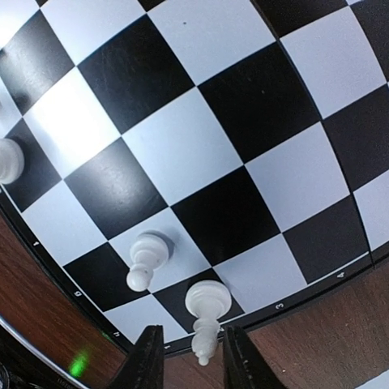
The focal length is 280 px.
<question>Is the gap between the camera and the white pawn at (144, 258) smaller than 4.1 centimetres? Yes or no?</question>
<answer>no</answer>
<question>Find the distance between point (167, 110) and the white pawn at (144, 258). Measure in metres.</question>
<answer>about 0.05 metres</answer>
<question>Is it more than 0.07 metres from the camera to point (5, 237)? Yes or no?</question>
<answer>yes</answer>
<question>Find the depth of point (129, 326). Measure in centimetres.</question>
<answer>about 13 centimetres</answer>
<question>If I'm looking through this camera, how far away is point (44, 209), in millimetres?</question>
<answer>about 107 millimetres</answer>
